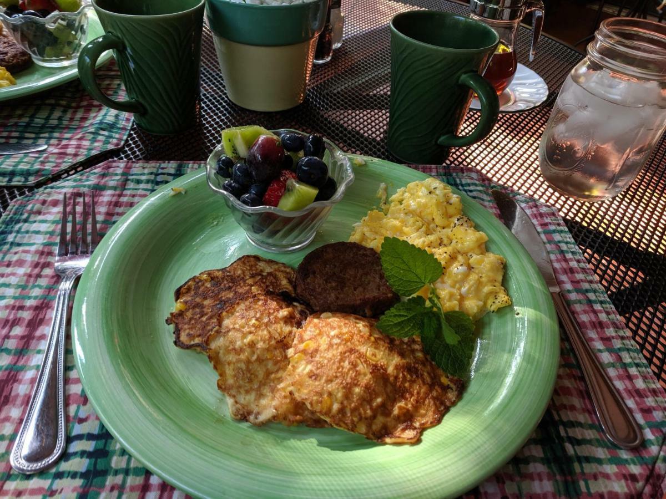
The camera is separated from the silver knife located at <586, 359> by 13.8 inches.
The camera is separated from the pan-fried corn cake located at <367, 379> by 12.3 inches.
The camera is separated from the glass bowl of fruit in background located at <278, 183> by 14.8 inches.
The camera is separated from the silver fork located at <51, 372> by 12.6 inches.
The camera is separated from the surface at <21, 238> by 15.4 inches.
